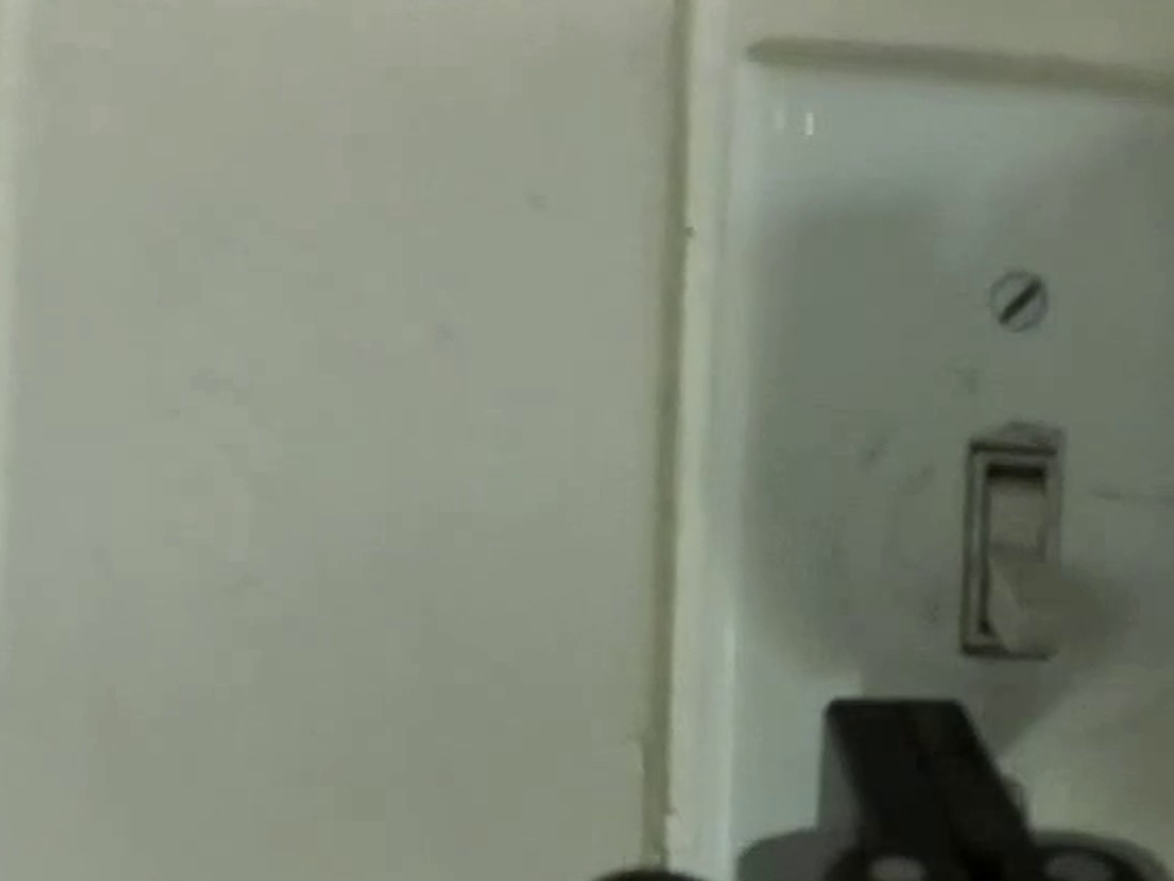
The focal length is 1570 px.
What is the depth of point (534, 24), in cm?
18.8
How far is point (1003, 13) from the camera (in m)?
0.192
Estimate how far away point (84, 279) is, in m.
0.182
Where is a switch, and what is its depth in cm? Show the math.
Location: (1014, 474)
Endpoints: (1008, 656), (1015, 425)
Size in the image = sqrt((1015 - 1008)**2 + (656 - 425)**2) = 231 px
True size ~ 2.8 cm
Depth = focal length * true size / size in the image = 1570 * 2.8 / 231 = 19.0 cm
